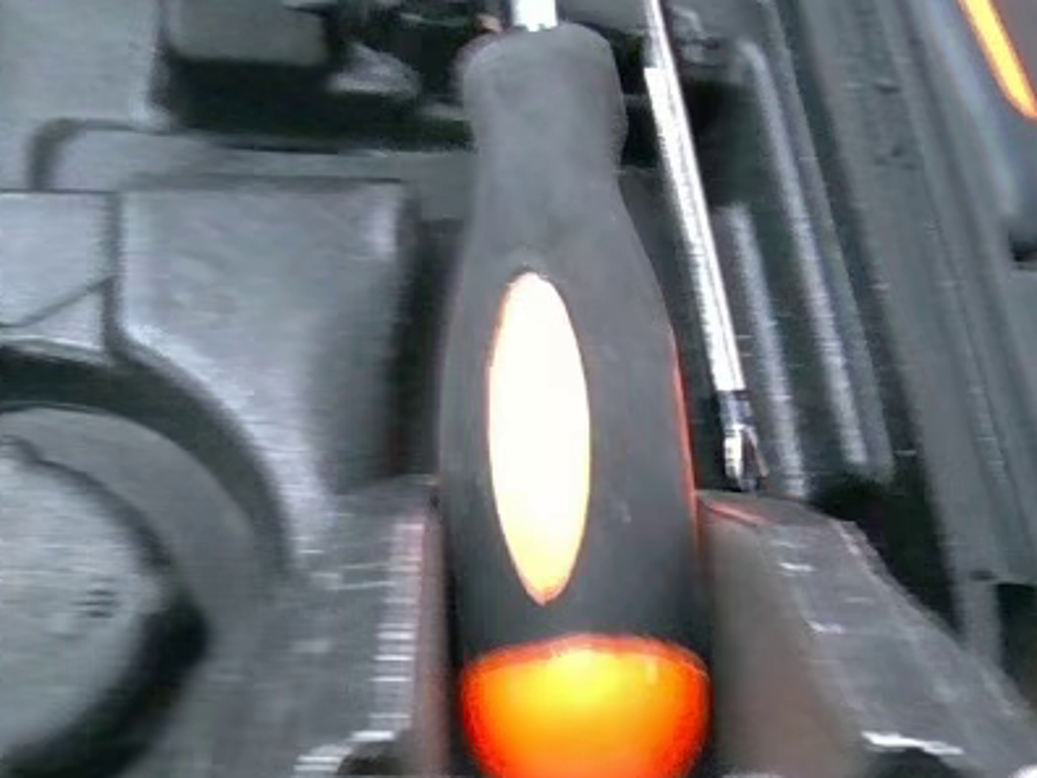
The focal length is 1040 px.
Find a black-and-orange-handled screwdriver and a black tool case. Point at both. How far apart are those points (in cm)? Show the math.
Black-and-orange-handled screwdriver: pixel (566, 459), depth ~ 8.4 cm
Black tool case: pixel (72, 163), depth ~ 13.5 cm
Offset across the image ~ 7.3 cm
Depth offset = 13.5 - 8.4 = 5.1 cm
Distance = sqrt(offset across the image**2 + depth offset**2) = sqrt(7.3**2 + 5.1**2) = 8.9 cm
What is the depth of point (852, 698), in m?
0.06
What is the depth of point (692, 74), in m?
0.15
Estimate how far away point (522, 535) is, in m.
0.08
